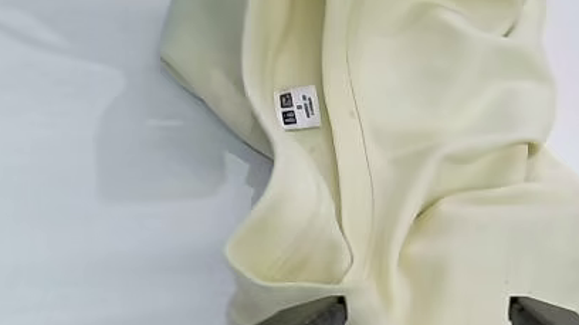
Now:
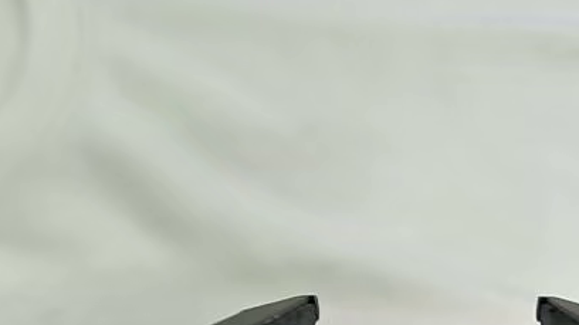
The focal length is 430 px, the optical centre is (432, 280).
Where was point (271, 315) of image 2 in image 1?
on the gripper
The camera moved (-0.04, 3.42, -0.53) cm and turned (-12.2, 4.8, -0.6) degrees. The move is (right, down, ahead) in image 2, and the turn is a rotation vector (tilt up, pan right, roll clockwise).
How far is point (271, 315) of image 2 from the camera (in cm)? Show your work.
In image 1: it moves with the camera, so can't triangulate
Estimated depth ≈ 8.0 cm
